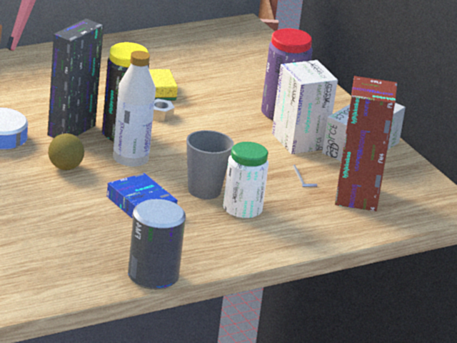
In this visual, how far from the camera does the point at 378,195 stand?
2857mm

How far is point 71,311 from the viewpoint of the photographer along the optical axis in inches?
100.40

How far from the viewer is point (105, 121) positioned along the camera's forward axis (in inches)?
116.77

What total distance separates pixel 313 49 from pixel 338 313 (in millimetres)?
518

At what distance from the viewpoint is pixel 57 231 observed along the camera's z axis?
272.5 cm

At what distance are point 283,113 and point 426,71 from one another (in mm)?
331

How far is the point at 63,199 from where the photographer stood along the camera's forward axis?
2.806m

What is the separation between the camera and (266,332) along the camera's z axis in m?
3.874

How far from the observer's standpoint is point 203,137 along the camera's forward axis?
2.860 meters

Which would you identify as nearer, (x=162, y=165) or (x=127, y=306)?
(x=127, y=306)

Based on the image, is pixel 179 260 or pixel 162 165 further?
pixel 162 165

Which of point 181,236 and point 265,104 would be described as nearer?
point 181,236

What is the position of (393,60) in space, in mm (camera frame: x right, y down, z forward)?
(294, -198, 3288)

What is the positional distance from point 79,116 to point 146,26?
1.429 feet

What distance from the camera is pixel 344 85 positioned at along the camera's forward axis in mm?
3446

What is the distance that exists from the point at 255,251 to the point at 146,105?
30.6cm

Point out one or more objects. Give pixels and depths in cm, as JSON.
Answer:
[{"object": "box", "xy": [75, 78], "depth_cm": 291.2}]

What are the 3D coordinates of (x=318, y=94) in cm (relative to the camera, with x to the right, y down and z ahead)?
(14.5, -12.3, 296.4)
